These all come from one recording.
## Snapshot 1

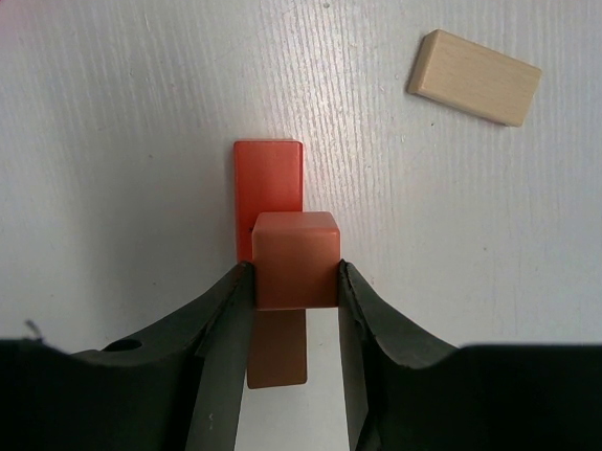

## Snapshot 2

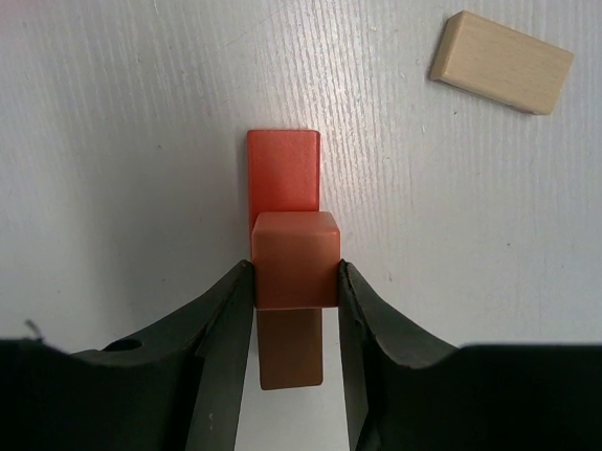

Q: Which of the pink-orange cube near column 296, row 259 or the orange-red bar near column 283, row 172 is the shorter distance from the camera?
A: The pink-orange cube.
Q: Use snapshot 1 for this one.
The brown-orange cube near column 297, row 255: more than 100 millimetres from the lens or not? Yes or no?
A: Yes.
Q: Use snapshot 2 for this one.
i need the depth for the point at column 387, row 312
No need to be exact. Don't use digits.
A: Ninety-six millimetres.
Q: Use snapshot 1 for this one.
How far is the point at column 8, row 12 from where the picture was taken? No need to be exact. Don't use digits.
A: One hundred seventy-nine millimetres.
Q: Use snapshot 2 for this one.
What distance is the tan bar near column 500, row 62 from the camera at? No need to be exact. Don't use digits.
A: One hundred eighty-two millimetres.
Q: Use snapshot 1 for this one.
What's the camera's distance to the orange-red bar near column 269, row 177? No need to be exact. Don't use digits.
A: One hundred seventy-nine millimetres.
